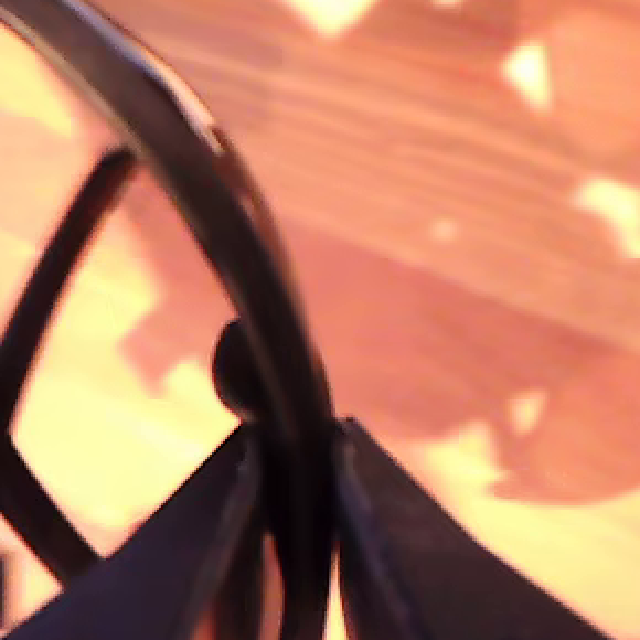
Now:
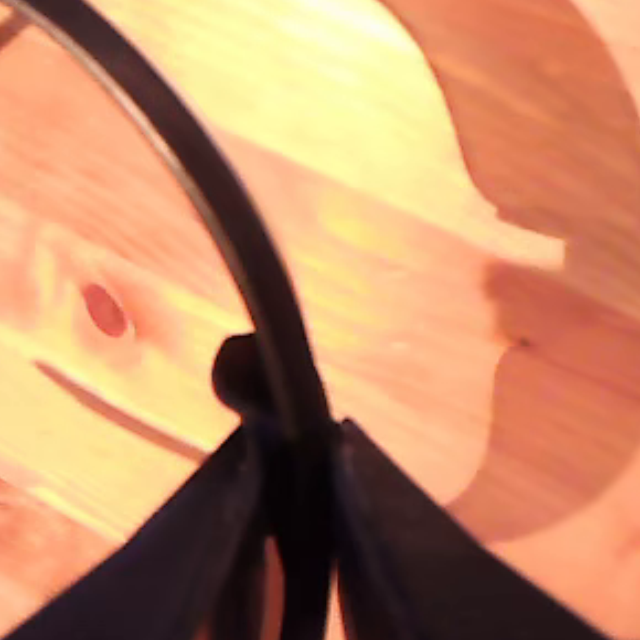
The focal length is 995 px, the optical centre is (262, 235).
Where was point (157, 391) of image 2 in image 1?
hidden
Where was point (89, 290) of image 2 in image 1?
hidden
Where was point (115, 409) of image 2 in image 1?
hidden
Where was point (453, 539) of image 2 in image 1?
on the gripper
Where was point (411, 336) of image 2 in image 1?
out of view
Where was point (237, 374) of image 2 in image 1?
on the gripper
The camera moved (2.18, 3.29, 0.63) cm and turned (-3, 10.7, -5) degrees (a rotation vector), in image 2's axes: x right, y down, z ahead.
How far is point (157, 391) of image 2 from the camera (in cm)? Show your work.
Match in image 1: hidden, so can't triangulate
Depth ≈ 27.5 cm
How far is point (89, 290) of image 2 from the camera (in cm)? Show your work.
Match in image 1: hidden, so can't triangulate
Depth ≈ 27.2 cm
